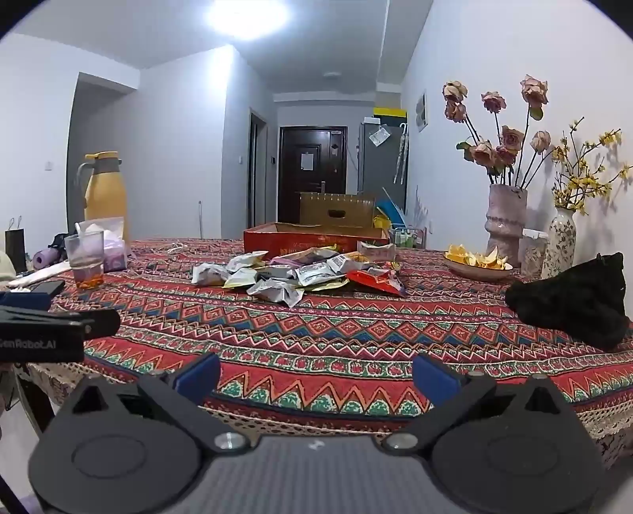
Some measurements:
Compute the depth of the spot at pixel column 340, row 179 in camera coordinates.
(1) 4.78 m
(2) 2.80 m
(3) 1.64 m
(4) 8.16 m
1
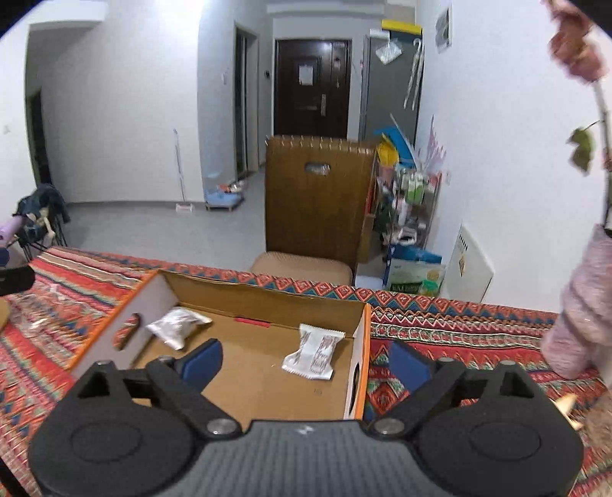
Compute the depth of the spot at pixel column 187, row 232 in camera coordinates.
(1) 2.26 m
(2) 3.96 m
1
